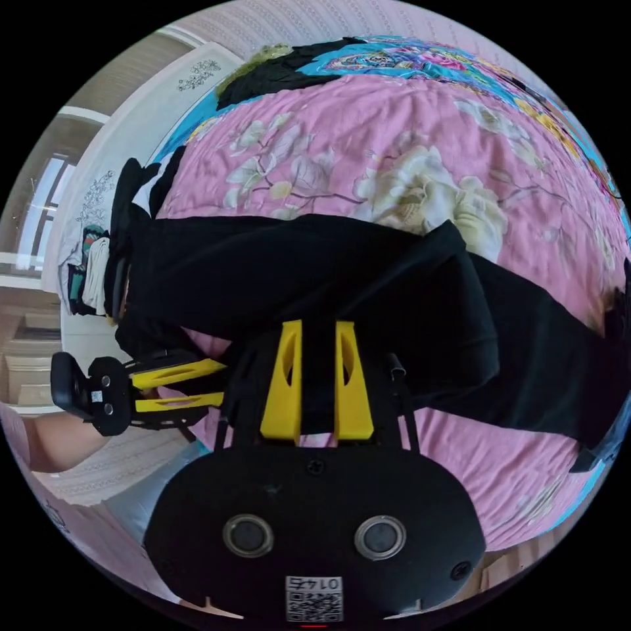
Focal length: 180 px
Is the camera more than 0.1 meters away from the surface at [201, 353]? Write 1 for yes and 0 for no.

1

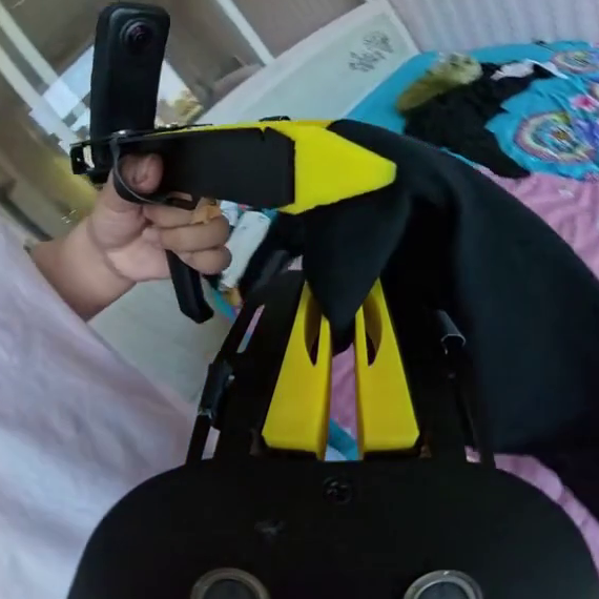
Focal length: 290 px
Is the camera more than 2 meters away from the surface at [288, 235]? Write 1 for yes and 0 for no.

0

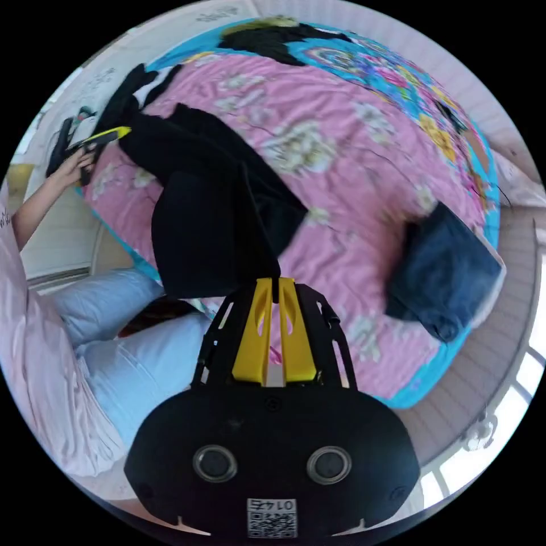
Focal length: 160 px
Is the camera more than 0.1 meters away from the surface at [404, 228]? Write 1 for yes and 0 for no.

1

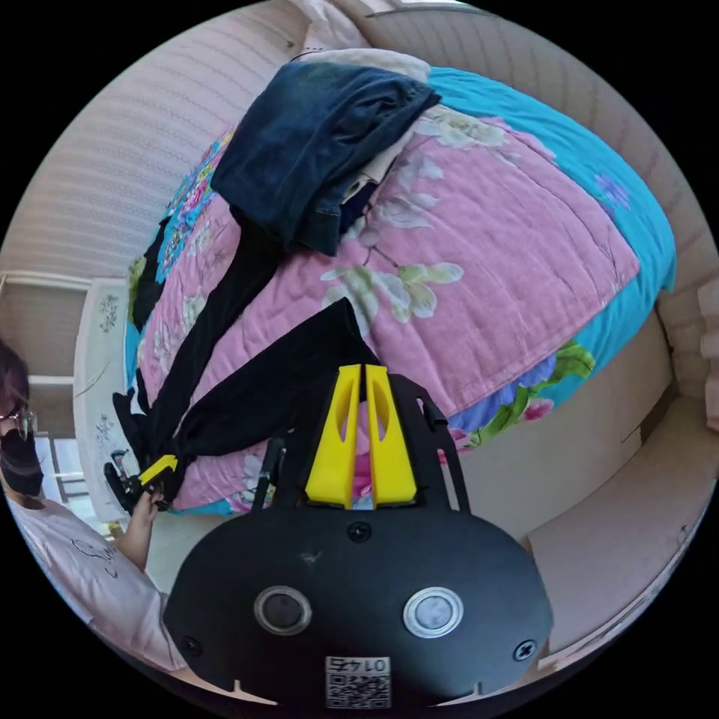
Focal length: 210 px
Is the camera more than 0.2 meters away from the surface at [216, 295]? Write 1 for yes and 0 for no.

1

